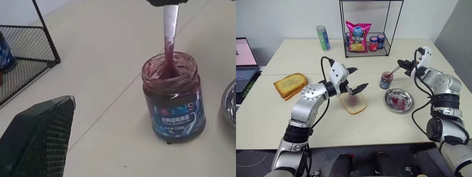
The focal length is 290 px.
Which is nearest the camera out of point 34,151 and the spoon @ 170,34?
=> Point 34,151 is the nearer one.
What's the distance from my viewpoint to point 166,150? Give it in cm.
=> Roughly 28.5 cm.
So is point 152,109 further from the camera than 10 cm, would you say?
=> yes
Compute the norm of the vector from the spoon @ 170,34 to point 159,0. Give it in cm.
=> Around 3.4 cm, point to point.
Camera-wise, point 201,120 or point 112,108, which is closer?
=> Closer: point 201,120
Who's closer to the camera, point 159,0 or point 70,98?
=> Point 70,98, it seems.
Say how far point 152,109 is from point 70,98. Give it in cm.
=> Somewhere around 18.7 cm.
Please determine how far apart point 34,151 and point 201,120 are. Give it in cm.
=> I get 24.0 cm.
